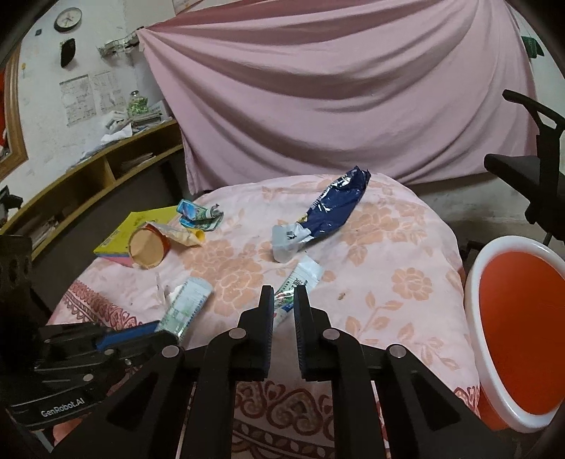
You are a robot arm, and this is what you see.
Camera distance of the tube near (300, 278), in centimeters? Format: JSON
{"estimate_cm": 17.2}
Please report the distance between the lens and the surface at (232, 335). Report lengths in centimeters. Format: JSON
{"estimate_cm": 7.7}
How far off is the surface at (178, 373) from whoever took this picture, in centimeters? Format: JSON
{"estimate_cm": 5.6}
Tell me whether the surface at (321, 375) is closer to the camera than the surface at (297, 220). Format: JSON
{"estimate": true}
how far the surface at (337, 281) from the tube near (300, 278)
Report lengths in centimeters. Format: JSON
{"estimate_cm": 3.0}
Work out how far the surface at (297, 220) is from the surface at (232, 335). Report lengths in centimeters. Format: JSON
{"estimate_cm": 17.5}
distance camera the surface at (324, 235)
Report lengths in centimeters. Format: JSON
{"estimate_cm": 21.1}
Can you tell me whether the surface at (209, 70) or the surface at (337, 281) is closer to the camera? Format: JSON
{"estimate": "surface at (337, 281)"}
